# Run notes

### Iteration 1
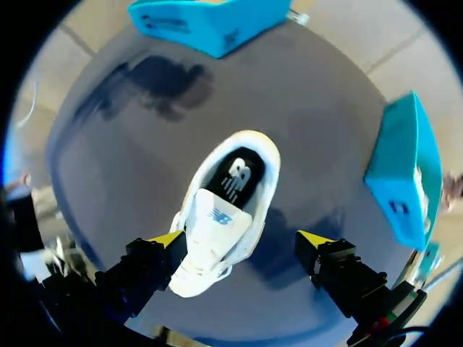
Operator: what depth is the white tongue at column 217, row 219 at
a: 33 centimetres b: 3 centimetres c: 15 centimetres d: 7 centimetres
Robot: c
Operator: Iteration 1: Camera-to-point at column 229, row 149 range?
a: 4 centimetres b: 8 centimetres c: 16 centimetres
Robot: c
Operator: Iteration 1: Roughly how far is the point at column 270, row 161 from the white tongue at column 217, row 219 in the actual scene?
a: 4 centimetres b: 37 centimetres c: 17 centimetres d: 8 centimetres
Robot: d

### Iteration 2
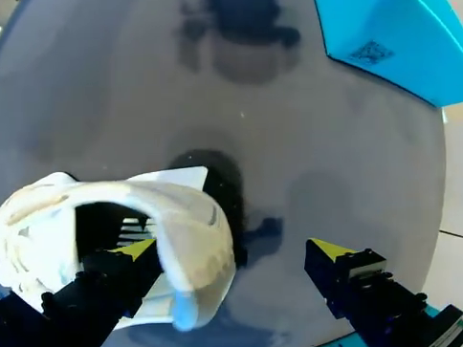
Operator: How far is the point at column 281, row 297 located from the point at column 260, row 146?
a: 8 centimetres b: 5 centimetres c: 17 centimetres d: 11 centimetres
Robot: c
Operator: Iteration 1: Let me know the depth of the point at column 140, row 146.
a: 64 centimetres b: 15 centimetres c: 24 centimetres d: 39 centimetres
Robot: c
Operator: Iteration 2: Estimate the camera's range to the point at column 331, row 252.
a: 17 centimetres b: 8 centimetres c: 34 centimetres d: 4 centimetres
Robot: b
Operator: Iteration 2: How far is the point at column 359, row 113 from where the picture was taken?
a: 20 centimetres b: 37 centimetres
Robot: a
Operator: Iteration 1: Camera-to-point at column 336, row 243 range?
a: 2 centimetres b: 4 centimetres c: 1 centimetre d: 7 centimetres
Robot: d
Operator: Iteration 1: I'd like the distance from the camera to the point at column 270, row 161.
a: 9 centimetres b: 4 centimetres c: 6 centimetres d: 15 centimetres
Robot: d
